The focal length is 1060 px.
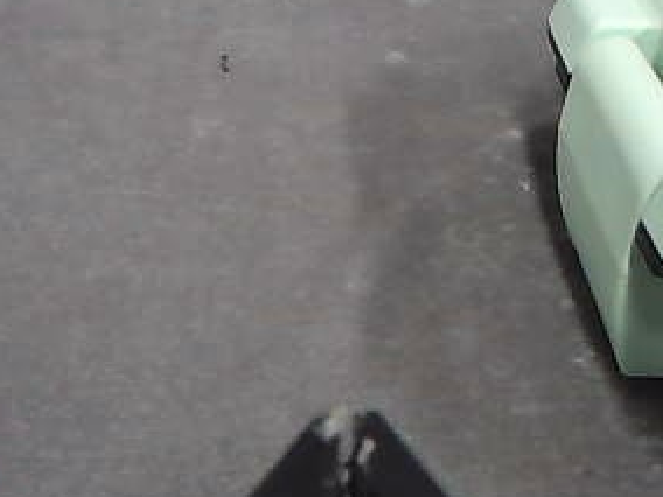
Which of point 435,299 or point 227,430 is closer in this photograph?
point 227,430

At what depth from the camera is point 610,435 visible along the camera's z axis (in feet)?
0.942

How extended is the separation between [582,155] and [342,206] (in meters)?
0.089

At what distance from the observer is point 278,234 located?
354 millimetres

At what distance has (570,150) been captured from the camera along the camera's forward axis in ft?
1.091

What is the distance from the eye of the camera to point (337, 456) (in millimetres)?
109

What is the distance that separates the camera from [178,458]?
27.3cm

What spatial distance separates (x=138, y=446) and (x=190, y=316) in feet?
0.173

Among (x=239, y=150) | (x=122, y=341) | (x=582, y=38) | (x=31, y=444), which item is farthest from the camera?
(x=239, y=150)

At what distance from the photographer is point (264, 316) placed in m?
0.320

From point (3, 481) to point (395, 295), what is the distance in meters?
0.127

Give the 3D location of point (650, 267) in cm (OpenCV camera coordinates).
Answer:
(7.8, 0.5, 25.9)

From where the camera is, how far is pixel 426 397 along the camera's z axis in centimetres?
29.6

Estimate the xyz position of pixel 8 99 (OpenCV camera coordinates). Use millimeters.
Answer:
(-127, -59, 418)

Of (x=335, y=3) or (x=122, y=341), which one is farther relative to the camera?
(x=335, y=3)

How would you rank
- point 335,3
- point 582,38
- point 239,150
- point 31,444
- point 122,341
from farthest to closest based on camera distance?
point 335,3
point 239,150
point 582,38
point 122,341
point 31,444

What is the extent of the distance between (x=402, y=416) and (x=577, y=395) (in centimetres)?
5.1

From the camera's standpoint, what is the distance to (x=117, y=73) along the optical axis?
0.440 meters

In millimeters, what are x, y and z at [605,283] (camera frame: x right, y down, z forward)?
(78, 10, 301)

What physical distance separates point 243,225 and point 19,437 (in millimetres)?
111

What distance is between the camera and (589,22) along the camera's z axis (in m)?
0.325

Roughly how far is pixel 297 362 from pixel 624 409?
0.301ft
